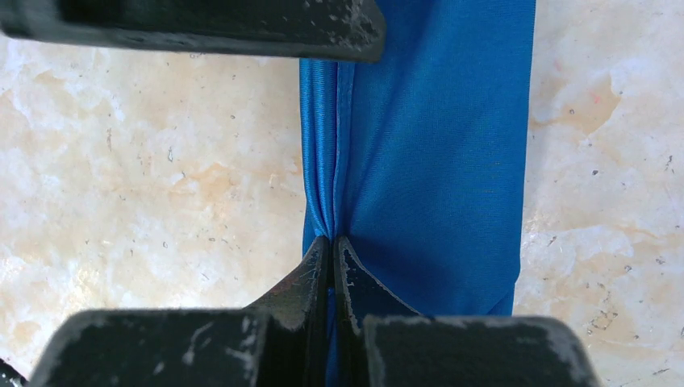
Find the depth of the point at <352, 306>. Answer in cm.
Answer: 7.7
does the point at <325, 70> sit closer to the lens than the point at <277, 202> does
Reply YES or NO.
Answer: YES
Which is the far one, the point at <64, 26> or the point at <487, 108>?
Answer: point at <487, 108>
